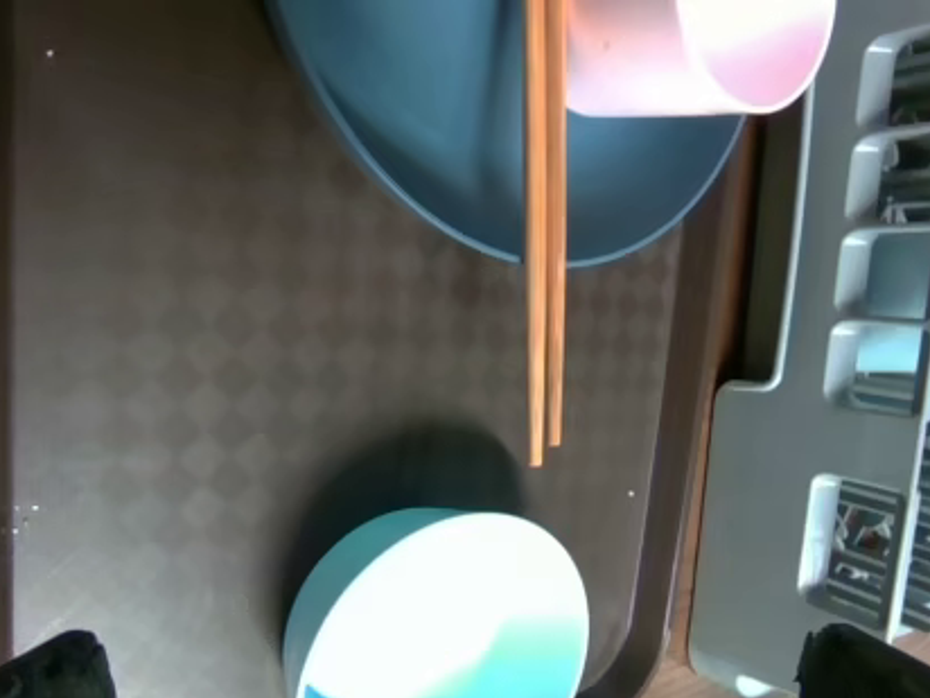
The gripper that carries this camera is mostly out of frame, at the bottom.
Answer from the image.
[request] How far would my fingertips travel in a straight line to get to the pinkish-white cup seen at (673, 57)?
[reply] ~0.198 metres
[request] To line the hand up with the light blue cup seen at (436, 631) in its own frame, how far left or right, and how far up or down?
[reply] left 0.005 metres / down 0.146 metres
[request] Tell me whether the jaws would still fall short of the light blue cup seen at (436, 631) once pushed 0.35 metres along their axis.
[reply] no
